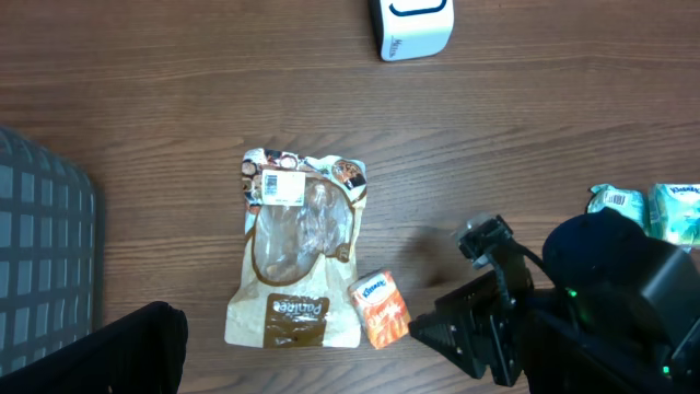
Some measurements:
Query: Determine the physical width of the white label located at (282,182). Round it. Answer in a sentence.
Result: The span of the white label located at (282,182) from edge to edge is 5 cm.
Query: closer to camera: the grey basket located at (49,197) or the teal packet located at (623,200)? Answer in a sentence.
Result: Between the grey basket located at (49,197) and the teal packet located at (623,200), the one closer to the camera is the grey basket.
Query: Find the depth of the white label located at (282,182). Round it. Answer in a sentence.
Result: The white label located at (282,182) has a depth from the camera of 41 cm.
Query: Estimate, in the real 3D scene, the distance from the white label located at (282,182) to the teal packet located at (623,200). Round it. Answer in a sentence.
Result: The real-world distance between the white label located at (282,182) and the teal packet located at (623,200) is approximately 43 cm.
